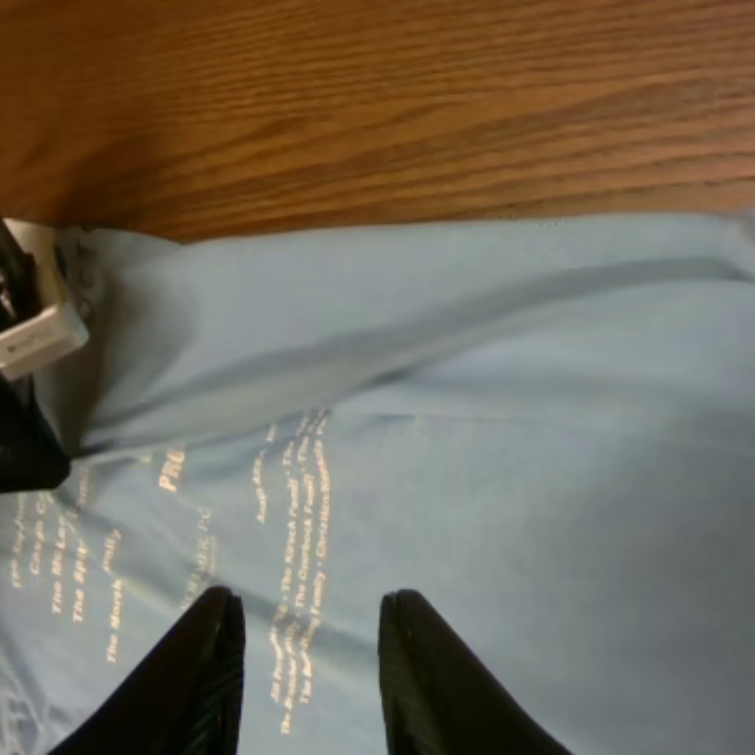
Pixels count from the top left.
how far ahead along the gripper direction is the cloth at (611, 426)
Moving straight along its axis, the tool tip reaches the level of the cloth at (611, 426) after 5.9 inches.
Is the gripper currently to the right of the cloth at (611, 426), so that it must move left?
No.
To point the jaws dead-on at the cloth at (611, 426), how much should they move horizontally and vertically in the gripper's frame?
The in-plane displacement from the gripper axis to the cloth at (611, 426) amounts to 4.4 inches right and 2.0 inches down.
